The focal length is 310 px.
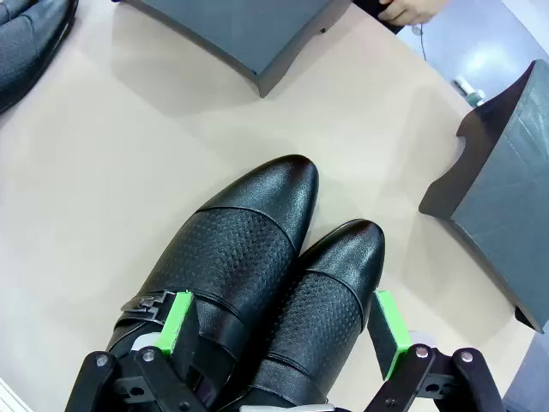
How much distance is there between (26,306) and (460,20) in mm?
2359

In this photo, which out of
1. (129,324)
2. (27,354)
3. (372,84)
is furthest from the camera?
(372,84)

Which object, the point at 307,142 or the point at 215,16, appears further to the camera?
the point at 307,142

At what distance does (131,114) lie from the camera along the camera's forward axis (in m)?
0.257

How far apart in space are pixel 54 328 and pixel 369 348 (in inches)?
11.45

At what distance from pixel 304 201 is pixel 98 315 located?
199 mm

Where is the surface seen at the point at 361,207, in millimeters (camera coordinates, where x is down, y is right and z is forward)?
(-5, 80, 280)

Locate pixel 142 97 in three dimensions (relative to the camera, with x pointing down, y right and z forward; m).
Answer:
(-0.108, -0.124, 0.261)

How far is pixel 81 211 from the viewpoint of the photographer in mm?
237

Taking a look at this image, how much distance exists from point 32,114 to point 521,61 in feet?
8.895

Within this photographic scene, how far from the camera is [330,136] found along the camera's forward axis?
286 millimetres

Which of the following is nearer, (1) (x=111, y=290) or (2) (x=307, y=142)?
(1) (x=111, y=290)

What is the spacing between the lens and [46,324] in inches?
8.47

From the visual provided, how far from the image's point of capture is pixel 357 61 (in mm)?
307

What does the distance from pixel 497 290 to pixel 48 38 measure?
581 mm

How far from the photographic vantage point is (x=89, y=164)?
244 millimetres

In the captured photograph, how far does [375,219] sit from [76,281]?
0.277 meters

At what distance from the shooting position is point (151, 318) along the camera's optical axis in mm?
159

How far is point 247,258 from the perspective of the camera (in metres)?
0.200

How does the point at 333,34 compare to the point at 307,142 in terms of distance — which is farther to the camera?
the point at 333,34

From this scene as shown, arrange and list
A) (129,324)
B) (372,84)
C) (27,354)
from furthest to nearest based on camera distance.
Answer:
(372,84), (27,354), (129,324)

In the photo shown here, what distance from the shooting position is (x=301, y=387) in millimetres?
165

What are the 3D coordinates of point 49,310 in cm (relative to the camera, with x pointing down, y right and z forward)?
(8.8, -20.3, 21.8)
